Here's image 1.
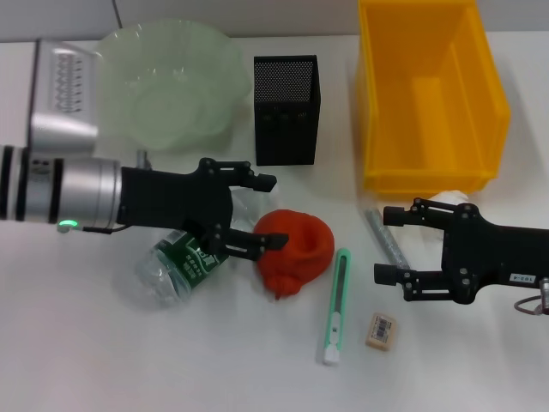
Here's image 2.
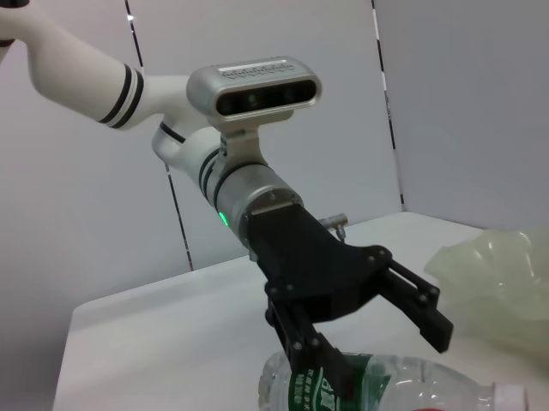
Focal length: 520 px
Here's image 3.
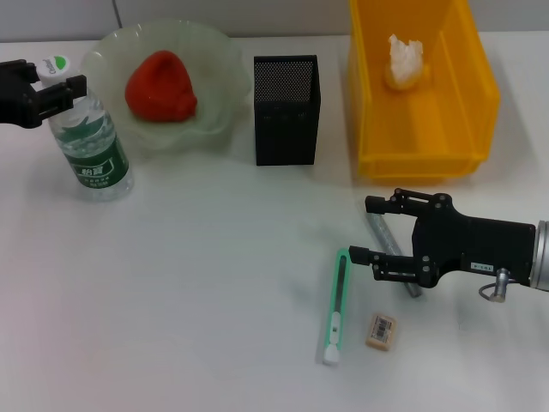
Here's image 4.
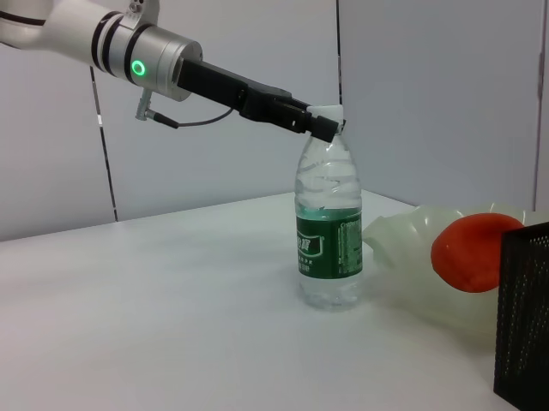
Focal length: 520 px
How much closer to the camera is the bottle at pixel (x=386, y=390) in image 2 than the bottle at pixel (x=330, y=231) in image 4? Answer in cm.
10.9cm

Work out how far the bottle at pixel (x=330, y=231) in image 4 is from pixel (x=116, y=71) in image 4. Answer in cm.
23.7cm

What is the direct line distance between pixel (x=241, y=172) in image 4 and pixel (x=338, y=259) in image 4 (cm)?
47.0cm

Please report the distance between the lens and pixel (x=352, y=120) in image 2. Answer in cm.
91.8cm

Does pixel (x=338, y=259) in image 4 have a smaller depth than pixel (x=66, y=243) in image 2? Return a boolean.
true

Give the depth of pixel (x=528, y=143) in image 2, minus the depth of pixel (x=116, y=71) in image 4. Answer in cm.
19.0cm

